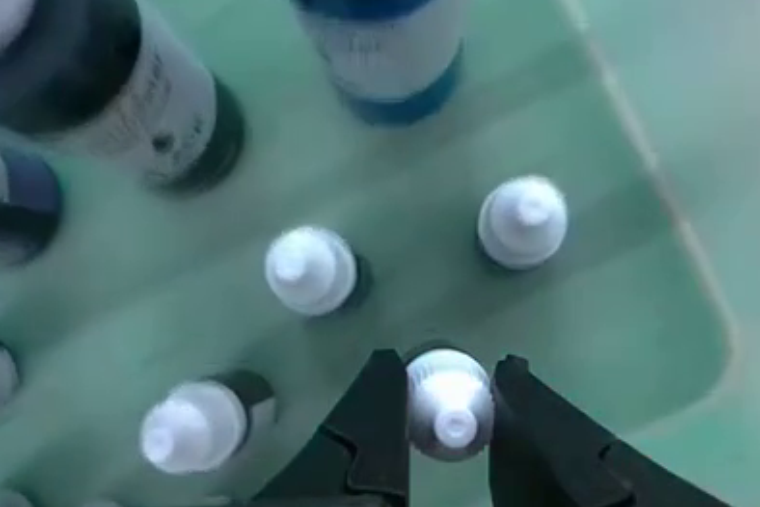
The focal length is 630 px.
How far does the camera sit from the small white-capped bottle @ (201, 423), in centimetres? 12.7
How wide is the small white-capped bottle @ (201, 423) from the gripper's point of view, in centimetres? 1.9
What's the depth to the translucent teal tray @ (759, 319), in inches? 6.3
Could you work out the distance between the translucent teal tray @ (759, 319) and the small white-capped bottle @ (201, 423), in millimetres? 138
